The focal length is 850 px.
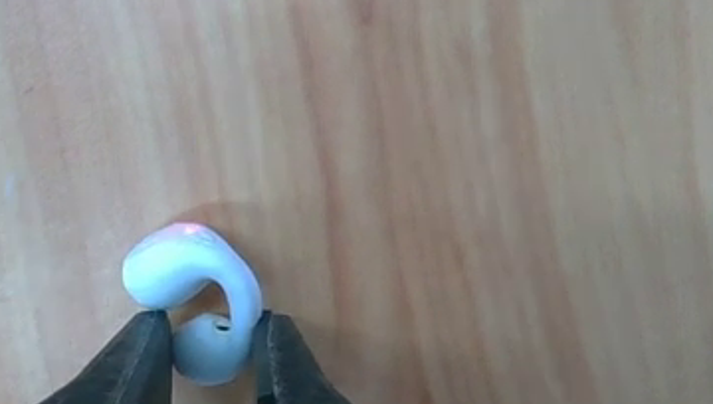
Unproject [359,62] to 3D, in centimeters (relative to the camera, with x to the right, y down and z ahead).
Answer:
(0.0, -2.3, 14.5)

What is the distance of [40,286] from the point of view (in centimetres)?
15.0

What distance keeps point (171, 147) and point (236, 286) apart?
27 millimetres

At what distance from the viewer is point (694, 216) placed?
14.7cm

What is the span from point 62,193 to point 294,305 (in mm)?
46

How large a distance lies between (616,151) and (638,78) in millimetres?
12

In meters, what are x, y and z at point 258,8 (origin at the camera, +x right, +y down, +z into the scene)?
(-0.017, -0.032, 0.144)

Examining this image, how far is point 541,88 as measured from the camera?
145mm

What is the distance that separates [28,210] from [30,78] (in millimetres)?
24

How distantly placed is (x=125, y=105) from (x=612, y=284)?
88mm

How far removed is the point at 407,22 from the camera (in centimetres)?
14.4

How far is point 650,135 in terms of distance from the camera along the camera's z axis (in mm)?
146

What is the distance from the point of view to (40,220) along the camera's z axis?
149 millimetres

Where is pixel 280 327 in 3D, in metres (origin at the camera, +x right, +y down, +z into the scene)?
(-0.012, 0.020, 0.131)

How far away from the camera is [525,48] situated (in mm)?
144

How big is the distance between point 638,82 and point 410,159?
0.124ft

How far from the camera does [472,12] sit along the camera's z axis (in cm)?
14.3

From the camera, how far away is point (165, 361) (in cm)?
13.7
